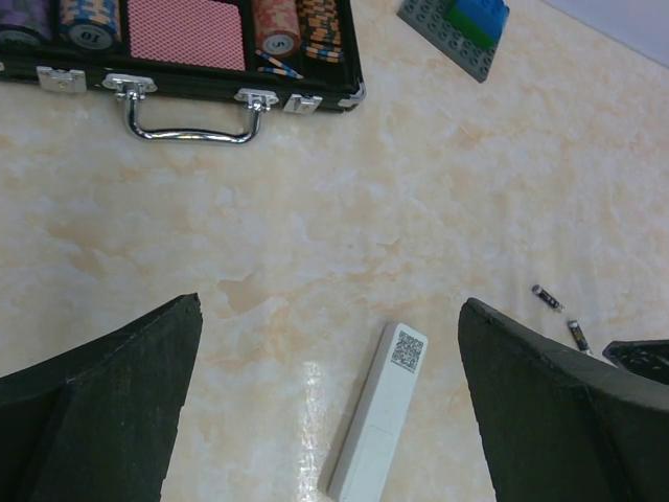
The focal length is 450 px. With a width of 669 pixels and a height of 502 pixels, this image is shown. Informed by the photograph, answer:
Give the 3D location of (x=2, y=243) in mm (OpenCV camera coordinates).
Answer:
(-219, -5, 290)

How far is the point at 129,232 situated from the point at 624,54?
0.761 meters

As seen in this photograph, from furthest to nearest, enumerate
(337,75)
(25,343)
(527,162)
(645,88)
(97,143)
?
(645,88) → (527,162) → (337,75) → (97,143) → (25,343)

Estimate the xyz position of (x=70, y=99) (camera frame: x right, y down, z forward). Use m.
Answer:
(-0.196, -0.112, 0.328)

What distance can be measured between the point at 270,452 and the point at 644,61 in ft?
2.636

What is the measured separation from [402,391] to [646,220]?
1.560 ft

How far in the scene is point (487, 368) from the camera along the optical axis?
121 mm

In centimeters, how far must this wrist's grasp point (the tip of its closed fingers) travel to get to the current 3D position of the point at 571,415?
8.3

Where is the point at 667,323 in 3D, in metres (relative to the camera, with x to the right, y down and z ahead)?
(0.435, 0.095, 0.593)

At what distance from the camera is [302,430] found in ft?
1.156

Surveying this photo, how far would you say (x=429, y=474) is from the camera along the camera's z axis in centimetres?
39.2

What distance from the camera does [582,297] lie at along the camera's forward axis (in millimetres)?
531

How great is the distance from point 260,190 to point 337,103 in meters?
0.104

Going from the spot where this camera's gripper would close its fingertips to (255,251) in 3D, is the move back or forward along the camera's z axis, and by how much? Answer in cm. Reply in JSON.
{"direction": "forward", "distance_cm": 21.8}

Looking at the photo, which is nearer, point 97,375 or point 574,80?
point 97,375

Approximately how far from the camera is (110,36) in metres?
0.317

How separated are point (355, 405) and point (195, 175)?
0.229m

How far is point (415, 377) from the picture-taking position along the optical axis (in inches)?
15.09

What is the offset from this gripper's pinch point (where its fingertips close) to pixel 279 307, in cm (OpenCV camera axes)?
(-4.2, 2.7, 21.7)

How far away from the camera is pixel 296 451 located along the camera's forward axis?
1.137 feet

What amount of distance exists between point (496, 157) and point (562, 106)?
0.164 metres

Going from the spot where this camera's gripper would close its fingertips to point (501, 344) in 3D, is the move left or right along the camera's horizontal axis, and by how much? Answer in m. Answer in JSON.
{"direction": "right", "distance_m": 0.044}

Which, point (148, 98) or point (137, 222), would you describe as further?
point (148, 98)

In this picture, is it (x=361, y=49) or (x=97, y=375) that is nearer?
(x=97, y=375)

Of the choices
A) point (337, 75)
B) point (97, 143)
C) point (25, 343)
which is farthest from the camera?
point (337, 75)

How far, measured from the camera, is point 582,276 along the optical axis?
21.22 inches

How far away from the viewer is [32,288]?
29.3cm
